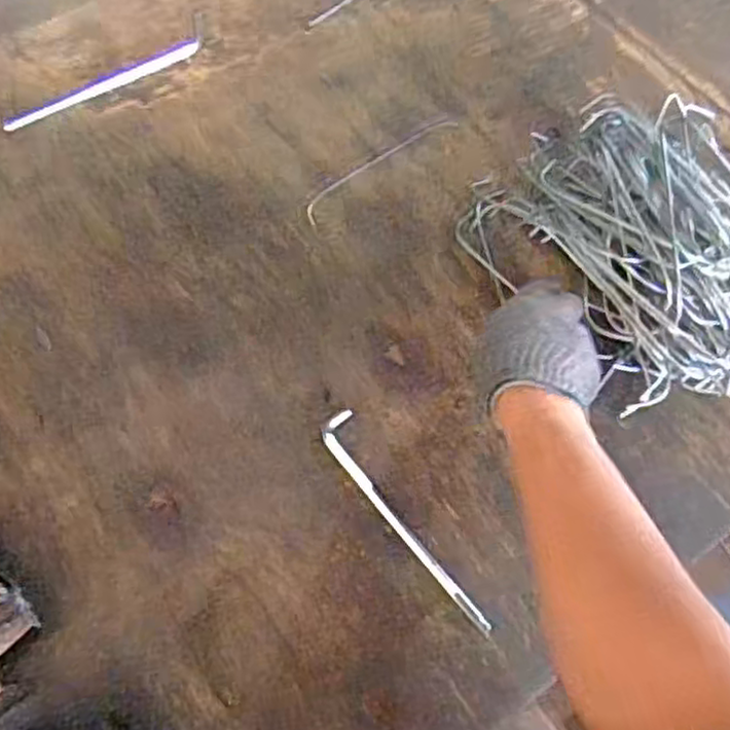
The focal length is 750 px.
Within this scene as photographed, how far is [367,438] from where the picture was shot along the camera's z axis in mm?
630

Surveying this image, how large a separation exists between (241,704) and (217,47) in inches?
25.73

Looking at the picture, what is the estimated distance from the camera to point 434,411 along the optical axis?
636 millimetres

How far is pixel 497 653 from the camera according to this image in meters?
0.547

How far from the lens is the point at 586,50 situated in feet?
2.689

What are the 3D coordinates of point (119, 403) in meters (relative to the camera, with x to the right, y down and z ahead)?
(-0.208, 0.033, 0.634)

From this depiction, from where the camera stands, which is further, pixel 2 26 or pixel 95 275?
pixel 2 26

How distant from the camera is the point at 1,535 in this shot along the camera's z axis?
0.570 m

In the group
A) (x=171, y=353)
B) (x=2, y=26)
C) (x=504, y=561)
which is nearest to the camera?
(x=504, y=561)

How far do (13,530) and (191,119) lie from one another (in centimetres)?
43.5

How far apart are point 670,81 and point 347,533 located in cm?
58.4

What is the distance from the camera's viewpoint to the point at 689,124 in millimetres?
709

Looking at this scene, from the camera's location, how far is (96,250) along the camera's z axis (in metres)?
0.694

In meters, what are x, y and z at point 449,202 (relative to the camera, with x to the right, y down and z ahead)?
(0.082, -0.158, 0.723)

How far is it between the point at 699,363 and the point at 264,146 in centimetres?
45.7

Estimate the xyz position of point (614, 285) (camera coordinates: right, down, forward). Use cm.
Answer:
(21.1, -6.8, 63.2)

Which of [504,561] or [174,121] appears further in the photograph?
[174,121]

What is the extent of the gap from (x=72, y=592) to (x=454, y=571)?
0.954 ft

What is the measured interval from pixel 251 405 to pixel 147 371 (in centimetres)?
9.6

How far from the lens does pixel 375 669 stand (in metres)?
0.556

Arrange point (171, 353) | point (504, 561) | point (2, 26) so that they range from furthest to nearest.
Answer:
point (2, 26), point (171, 353), point (504, 561)

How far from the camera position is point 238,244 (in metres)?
0.706

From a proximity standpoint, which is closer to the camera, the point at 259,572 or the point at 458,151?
the point at 259,572
